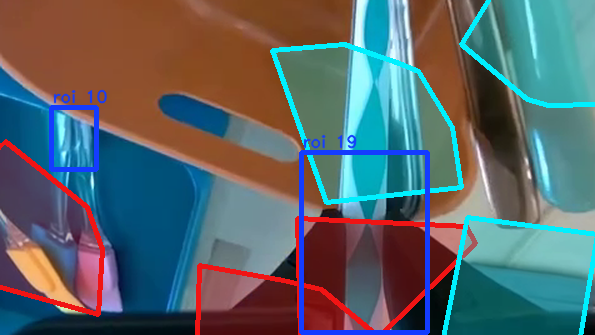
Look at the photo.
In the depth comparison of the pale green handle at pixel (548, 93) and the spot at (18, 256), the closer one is the pale green handle at pixel (548, 93).
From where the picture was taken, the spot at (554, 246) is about 21.9 cm away.
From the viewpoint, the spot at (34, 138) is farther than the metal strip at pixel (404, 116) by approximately 12.0 cm.
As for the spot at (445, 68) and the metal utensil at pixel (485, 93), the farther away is the spot at (445, 68).
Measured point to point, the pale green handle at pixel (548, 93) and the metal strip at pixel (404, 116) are 4.4 cm apart.
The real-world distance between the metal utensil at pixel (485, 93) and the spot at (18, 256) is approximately 26.6 cm.
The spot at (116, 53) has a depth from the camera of 12.4 cm.
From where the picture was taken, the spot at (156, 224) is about 24.7 cm away.
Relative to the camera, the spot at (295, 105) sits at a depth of 14.9 cm.
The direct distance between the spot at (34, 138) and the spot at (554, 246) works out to 29.0 cm.
